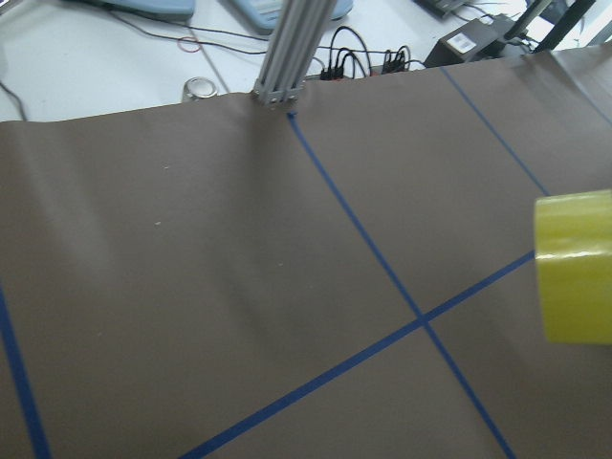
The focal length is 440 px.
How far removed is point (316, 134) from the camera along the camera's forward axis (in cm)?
66.1

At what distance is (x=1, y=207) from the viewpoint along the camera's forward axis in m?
0.445

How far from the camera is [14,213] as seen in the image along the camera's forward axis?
0.447 metres

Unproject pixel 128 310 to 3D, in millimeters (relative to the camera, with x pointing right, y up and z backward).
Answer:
(-174, -78, -436)

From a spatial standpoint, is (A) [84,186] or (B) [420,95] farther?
(B) [420,95]

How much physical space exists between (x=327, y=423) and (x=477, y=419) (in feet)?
0.604

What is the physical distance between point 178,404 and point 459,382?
1.043 feet

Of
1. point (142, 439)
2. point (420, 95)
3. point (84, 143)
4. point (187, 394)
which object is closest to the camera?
point (142, 439)

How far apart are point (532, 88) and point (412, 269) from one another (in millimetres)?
643

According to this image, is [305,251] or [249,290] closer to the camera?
[249,290]

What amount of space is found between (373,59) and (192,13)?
37.6 centimetres

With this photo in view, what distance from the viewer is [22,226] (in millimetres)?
443

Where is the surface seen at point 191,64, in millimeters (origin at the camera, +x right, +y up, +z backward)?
(-206, 301, -801)

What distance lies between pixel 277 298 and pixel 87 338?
193mm

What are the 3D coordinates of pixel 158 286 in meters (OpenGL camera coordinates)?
(-0.153, -0.057, -0.458)

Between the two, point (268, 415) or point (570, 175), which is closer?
point (268, 415)

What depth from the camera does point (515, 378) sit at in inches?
21.64

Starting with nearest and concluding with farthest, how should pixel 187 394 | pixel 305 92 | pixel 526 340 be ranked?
pixel 187 394, pixel 526 340, pixel 305 92

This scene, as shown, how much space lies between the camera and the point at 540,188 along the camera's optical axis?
30.99 inches

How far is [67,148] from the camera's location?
0.506 m

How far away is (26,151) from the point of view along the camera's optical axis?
1.594 ft

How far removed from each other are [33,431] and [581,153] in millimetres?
1009

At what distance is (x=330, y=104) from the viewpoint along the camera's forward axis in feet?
2.325
